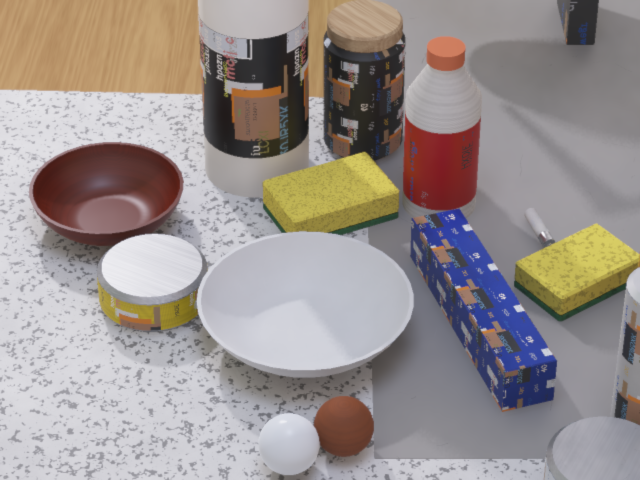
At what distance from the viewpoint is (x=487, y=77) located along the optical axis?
5.911 ft

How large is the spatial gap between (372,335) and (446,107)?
19.3cm

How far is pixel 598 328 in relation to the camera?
1.527 m

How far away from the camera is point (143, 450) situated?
1.422m

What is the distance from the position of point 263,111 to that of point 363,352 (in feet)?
0.765

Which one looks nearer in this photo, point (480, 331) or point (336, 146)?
point (480, 331)

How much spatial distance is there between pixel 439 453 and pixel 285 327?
0.569 ft

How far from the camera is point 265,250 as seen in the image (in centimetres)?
155.4

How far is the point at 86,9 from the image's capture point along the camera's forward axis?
3149 mm

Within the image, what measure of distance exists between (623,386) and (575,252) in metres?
0.186

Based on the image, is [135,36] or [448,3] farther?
[135,36]

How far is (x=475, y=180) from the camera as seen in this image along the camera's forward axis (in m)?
1.625

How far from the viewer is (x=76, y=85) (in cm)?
297.9

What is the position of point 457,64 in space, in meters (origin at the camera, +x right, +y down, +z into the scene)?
(0.107, -0.137, 1.555)

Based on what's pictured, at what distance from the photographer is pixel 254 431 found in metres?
1.438

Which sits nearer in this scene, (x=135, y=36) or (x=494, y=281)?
(x=494, y=281)

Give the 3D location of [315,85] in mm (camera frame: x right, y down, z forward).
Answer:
(-7, -230, 2980)
